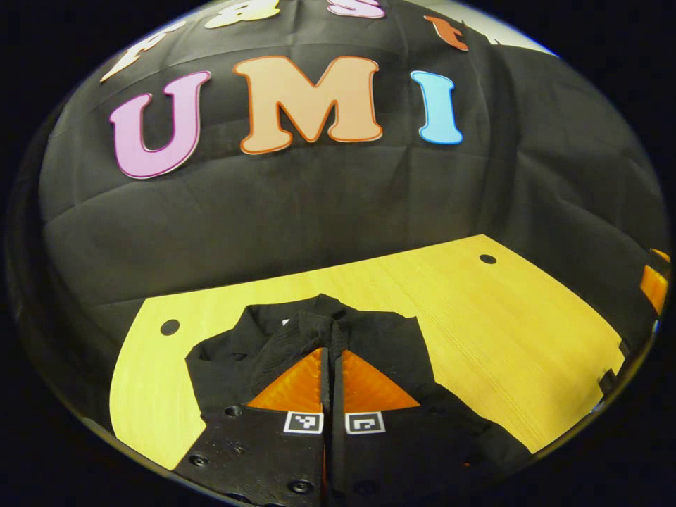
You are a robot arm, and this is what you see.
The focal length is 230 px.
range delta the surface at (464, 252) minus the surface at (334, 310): 20 cm.
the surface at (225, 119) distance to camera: 35 cm.
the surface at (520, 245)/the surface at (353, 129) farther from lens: The surface at (520, 245).
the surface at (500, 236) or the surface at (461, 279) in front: The surface at (461, 279).
